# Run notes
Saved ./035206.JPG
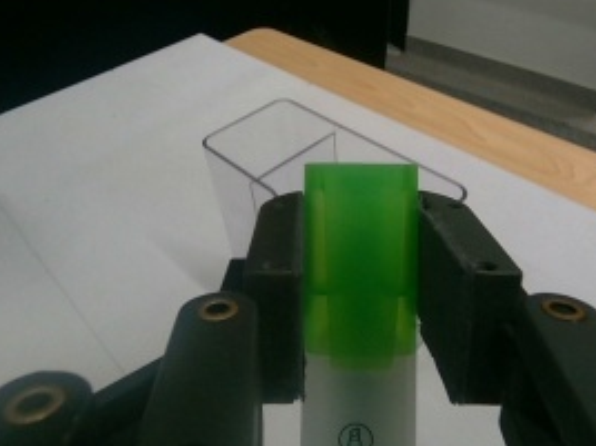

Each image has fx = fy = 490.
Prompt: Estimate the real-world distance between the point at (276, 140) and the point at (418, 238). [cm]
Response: about 20.2 centimeters

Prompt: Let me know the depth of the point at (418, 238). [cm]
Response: about 9.3 centimeters

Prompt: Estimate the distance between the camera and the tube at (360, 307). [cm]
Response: about 9.2 centimeters

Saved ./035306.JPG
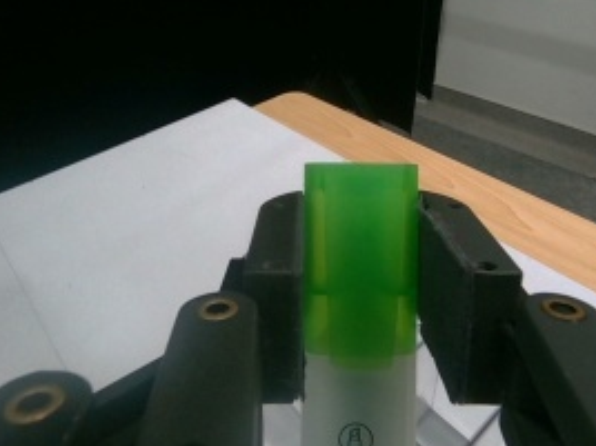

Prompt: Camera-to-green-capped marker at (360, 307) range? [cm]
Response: about 9.2 centimeters

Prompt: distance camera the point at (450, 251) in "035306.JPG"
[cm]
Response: about 8.0 centimeters

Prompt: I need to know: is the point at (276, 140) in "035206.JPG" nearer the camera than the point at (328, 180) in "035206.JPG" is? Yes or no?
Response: no

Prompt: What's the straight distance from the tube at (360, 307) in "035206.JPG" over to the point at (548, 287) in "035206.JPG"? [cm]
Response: about 24.7 centimeters

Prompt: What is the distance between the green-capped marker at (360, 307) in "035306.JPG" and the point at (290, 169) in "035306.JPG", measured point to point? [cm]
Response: about 39.0 centimeters

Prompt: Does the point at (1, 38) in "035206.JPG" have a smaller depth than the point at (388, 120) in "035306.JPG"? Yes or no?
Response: yes

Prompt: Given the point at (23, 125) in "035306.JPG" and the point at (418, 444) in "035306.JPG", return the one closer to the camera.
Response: the point at (418, 444) in "035306.JPG"

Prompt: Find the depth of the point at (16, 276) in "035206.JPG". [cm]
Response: about 33.5 centimeters

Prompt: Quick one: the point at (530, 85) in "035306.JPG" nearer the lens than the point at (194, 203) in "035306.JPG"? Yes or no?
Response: no

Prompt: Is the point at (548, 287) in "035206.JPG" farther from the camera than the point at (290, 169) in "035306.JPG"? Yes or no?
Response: no

